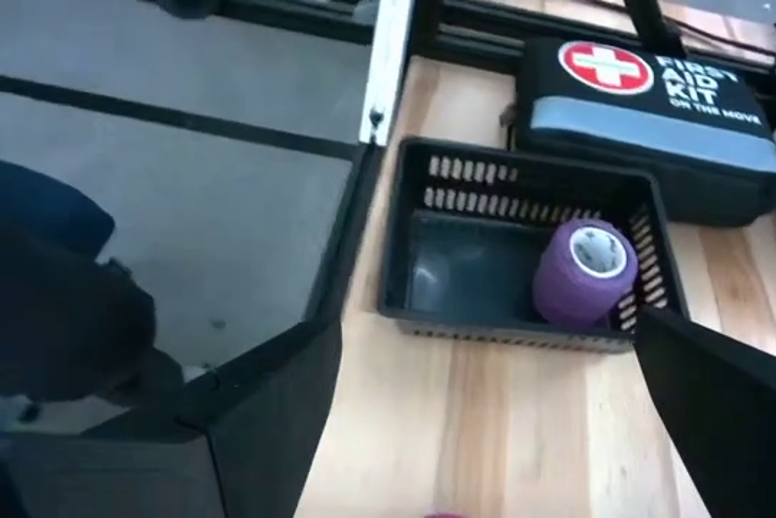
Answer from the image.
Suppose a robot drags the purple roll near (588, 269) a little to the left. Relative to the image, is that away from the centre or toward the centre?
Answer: toward the centre
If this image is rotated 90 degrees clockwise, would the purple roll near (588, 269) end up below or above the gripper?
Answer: below
